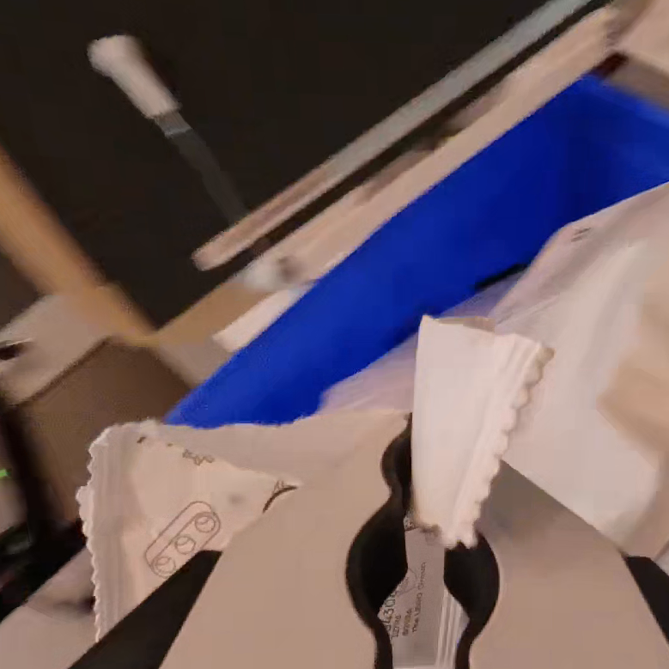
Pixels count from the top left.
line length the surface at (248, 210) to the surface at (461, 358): 21 centimeters
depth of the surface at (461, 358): 10 centimeters
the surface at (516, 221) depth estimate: 42 centimeters
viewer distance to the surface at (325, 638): 8 centimeters
